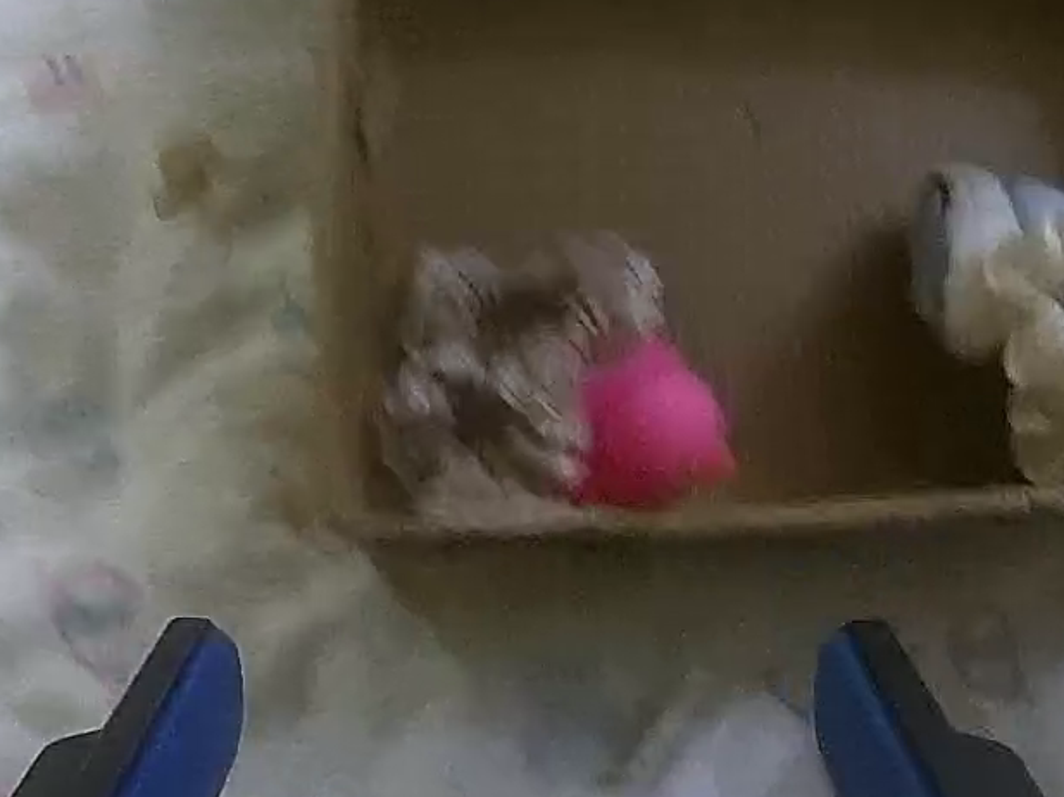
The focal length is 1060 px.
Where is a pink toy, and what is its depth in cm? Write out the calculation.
Position in the image: (661, 445)
Endpoints: (587, 424), (725, 424)
Apparent size = 725 - 587 = 138 px
True size ~ 3.1 cm
Distance from the camera = focal length * true size / apparent size = 1060 * 3.1 / 138 = 23.8 cm
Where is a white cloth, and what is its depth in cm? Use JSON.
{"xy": [0, 383], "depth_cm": 25.3}
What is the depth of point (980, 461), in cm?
26.7
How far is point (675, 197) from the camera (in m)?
0.282
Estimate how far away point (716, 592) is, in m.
0.239
